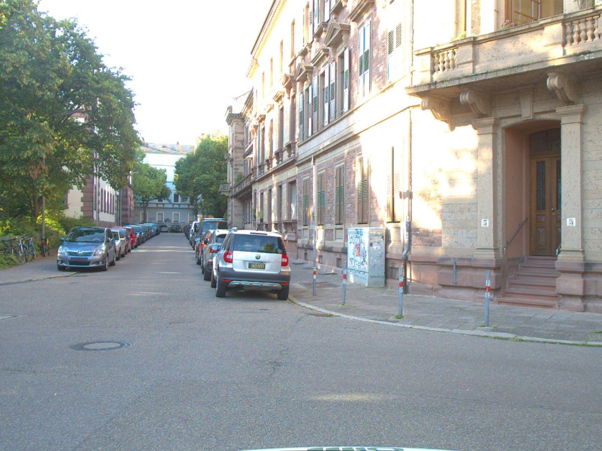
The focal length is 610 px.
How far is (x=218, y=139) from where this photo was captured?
76.8 m

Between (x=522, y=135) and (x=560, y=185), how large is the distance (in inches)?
56.6

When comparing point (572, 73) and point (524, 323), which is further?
point (572, 73)

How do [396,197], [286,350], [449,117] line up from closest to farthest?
[286,350] → [449,117] → [396,197]

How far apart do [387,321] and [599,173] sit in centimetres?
517

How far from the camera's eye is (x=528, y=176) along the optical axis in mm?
14478

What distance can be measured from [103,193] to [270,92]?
3243 centimetres

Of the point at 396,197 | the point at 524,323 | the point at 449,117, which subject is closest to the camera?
the point at 524,323

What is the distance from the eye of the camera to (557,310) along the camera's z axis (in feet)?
40.3

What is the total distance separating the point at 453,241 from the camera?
14402 mm

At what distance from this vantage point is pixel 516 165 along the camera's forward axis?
14168 mm

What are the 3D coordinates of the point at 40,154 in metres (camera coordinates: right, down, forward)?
(-11.29, -2.95, 26.81)

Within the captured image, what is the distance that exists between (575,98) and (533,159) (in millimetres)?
2508

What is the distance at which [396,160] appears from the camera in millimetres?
16617

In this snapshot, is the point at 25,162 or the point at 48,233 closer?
the point at 25,162

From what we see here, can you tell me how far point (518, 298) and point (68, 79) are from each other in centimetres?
2413

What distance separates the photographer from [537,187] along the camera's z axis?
47.6 feet

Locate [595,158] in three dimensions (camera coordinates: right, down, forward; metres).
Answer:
(5.94, -1.30, 12.06)

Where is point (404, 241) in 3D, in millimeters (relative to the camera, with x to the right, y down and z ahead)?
(2727, 398, 15981)

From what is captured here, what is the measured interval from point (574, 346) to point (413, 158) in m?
7.34

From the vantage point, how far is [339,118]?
22.3 m

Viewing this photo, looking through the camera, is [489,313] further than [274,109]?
No

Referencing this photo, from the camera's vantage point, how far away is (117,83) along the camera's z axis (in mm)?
31494
